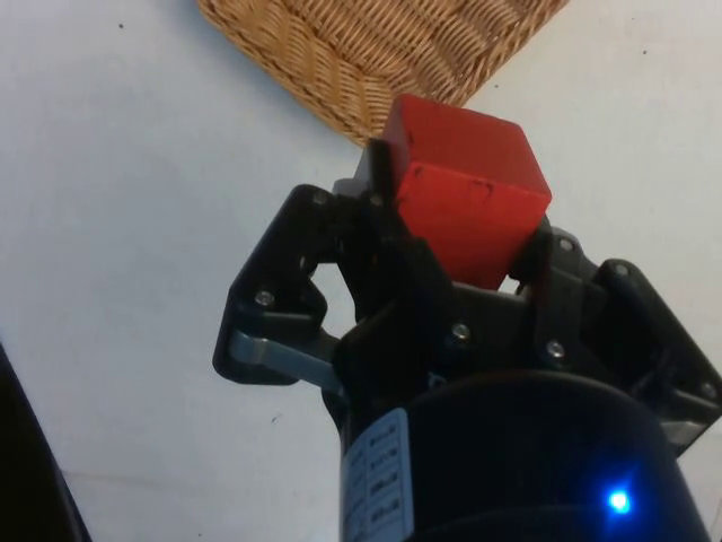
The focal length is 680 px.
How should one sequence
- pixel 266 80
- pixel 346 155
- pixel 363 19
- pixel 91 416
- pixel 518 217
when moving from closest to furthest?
1. pixel 518 217
2. pixel 363 19
3. pixel 266 80
4. pixel 346 155
5. pixel 91 416

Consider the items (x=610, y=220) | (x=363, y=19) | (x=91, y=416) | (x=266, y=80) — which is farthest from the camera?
(x=91, y=416)

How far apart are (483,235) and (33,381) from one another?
1.935ft

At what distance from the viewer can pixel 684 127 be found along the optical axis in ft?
1.889

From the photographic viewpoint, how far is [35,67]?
0.492 m

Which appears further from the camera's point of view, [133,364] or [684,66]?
[133,364]

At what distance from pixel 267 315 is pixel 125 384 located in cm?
57.4

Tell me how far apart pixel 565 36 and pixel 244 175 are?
0.271m

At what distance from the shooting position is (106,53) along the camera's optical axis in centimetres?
49.1

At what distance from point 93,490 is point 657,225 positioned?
0.645 meters

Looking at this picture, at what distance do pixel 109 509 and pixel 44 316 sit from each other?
280mm

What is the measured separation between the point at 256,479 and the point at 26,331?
29.9 centimetres

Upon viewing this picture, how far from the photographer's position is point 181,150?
540 mm

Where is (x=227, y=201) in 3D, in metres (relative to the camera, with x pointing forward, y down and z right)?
(0.571, -0.068, -0.113)

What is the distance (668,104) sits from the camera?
56.2 cm

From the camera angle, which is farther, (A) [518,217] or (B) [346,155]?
(B) [346,155]

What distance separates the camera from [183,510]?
79.9 centimetres

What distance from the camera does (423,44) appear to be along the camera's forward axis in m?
0.495

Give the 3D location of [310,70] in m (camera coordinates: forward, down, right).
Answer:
(0.467, -0.144, -0.036)

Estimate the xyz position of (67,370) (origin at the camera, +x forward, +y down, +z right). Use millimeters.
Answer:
(658, 83, -281)

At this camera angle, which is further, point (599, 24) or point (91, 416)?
point (91, 416)

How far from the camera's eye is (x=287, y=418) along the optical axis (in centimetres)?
72.9

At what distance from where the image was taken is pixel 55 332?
630 millimetres
